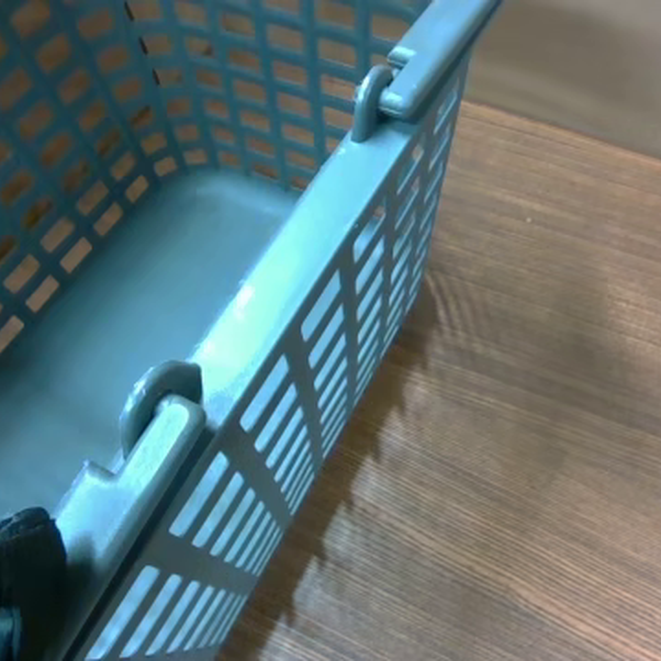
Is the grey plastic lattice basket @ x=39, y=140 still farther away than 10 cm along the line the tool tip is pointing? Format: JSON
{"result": true}
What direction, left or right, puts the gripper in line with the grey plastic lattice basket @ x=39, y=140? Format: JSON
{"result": "left"}
